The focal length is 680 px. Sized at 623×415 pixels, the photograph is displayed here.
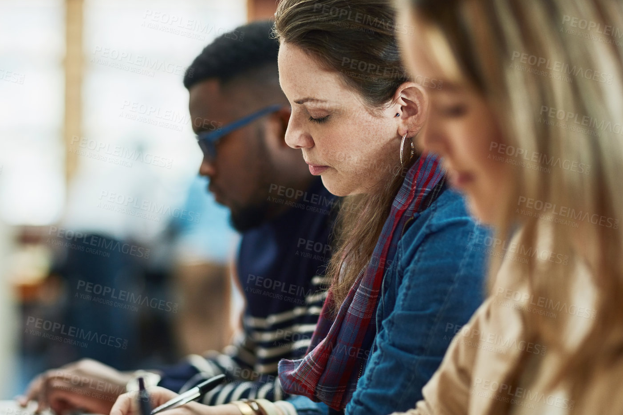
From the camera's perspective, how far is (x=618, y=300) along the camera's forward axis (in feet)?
1.90

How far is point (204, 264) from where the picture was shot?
4.26m

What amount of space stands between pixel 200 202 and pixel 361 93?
7.65ft

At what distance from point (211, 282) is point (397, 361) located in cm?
368

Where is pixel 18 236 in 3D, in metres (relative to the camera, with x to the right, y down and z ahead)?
(-2.31, 0.23, 5.37)

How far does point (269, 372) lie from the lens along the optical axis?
4.85 ft

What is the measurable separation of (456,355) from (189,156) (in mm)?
4989

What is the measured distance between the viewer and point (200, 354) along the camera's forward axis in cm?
455

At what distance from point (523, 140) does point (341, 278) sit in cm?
51

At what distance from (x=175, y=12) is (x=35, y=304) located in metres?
2.65

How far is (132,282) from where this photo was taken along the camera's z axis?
3934mm

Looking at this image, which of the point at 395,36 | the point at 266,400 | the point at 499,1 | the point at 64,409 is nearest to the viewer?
the point at 499,1

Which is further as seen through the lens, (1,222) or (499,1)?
(1,222)

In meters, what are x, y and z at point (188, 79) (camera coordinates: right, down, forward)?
(-0.28, -0.29, 1.55)

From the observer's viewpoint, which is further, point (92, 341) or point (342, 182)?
point (92, 341)

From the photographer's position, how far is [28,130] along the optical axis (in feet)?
18.6

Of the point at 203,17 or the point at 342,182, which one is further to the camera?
the point at 203,17

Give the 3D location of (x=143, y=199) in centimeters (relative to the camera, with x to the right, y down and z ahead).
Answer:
(-100, -5, 405)

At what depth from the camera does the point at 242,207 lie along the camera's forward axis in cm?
165

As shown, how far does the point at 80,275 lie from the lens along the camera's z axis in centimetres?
352

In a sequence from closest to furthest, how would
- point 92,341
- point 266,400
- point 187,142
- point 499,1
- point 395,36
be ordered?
point 499,1 → point 395,36 → point 266,400 → point 92,341 → point 187,142

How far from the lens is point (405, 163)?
3.25 feet

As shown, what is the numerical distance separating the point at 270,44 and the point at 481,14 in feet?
2.97
